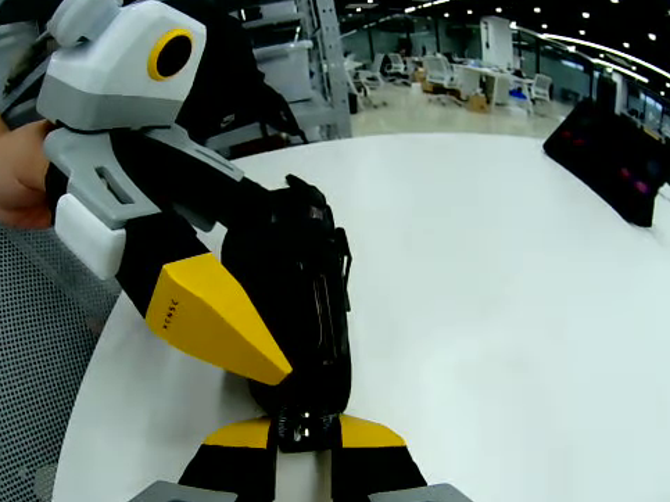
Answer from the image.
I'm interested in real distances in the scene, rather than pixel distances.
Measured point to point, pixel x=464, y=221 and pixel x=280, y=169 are 241mm apart.
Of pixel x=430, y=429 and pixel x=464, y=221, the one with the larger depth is pixel x=464, y=221.
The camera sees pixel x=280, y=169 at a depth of 371mm.
